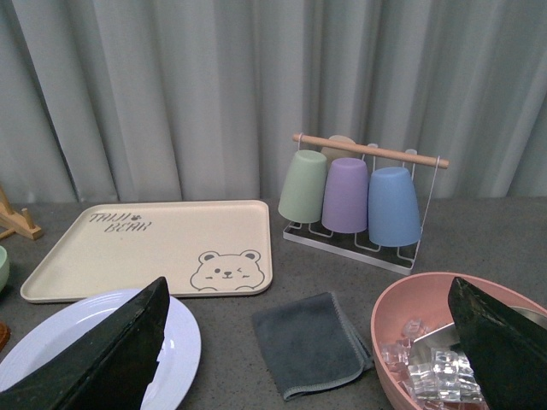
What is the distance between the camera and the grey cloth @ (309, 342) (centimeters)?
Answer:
It's 42.5 cm away.
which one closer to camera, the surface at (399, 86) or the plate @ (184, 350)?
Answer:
It's the plate @ (184, 350).
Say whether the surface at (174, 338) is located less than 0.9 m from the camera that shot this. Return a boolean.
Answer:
true
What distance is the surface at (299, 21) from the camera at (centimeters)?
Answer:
Somewhere near 59.0 cm.
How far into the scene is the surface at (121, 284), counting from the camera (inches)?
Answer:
Maybe 20.8 in.
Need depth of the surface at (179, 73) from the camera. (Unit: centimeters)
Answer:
63.0 cm from the camera.
